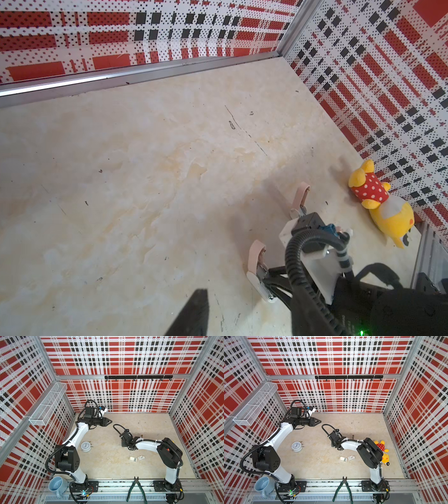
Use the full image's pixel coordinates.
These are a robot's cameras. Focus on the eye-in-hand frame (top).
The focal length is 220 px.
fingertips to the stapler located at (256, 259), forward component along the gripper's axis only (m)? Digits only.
0.189
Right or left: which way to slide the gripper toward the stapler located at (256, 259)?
right
